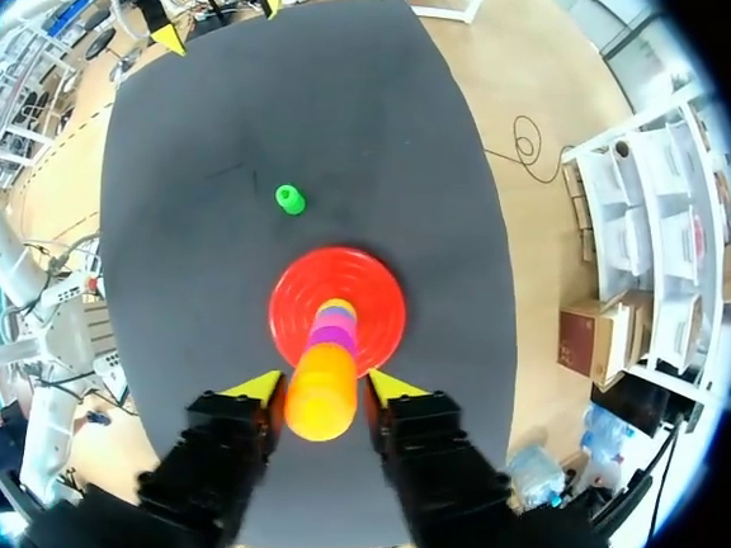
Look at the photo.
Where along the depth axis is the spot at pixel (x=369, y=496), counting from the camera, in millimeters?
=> 361
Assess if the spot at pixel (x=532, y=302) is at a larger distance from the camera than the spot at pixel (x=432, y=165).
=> yes
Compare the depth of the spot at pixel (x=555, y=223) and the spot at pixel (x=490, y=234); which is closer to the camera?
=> spot at pixel (x=490, y=234)
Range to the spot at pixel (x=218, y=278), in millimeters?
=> 336
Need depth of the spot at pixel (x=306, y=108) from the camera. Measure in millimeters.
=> 330
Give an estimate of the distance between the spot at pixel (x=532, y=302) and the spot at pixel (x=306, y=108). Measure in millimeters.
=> 1270
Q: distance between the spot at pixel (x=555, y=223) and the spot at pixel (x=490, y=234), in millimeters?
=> 1146
